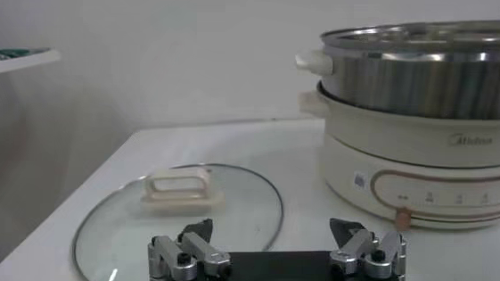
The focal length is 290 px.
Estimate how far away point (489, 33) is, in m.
0.427
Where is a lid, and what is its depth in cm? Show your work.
Position in the image: (135, 215)
Opposite edges: (76, 267), (273, 185)
Size in pixels = sqrt((273 - 76)^2 + (267 - 185)^2) = 213 px
Real size ≈ 28.3 cm
Depth = focal length * real size / size in pixels = 290 * 28.3 / 213 = 38.5 cm
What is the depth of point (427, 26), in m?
0.479
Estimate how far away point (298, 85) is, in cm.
71.2
